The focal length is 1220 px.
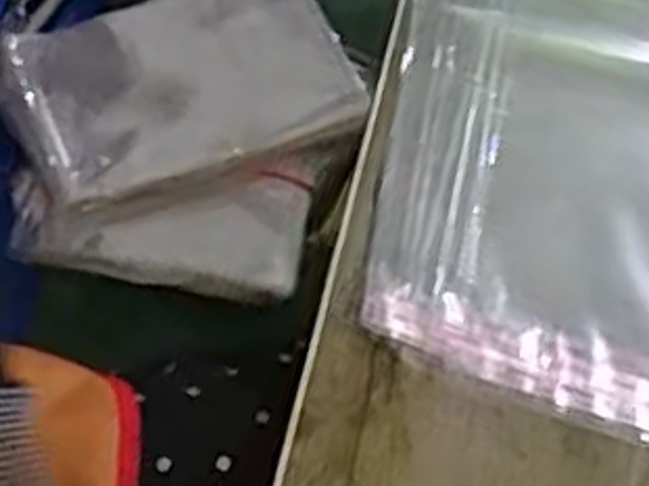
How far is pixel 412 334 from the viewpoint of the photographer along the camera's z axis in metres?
0.504

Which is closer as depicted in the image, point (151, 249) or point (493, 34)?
point (493, 34)

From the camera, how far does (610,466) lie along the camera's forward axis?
0.481 meters

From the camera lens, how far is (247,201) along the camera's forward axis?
1094 mm

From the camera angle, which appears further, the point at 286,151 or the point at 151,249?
the point at 286,151

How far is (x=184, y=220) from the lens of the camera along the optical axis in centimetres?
107.1

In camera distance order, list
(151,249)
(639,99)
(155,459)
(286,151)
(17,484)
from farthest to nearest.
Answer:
(286,151), (151,249), (639,99), (155,459), (17,484)

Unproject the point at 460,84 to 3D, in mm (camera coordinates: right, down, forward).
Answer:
(64, -76, 589)

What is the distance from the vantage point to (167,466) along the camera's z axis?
48.6 cm

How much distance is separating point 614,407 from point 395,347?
8.7 cm

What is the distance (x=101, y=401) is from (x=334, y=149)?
0.683 m

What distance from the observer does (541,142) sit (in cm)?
60.2

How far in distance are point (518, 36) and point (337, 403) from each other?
239 millimetres

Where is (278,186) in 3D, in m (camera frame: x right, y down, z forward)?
(-0.042, -0.052, 1.119)

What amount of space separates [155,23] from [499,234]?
0.799 m

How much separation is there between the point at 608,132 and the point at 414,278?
0.149 metres

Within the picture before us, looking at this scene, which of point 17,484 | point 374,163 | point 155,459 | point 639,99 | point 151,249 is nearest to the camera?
point 17,484

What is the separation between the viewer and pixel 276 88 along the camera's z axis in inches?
47.70

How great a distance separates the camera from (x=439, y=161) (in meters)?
0.560

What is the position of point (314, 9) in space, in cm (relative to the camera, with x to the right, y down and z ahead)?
(-1.0, -23.9, 123.8)

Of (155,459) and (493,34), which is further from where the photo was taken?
(493,34)

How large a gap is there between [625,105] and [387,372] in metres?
0.216

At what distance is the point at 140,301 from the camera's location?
3.363 ft
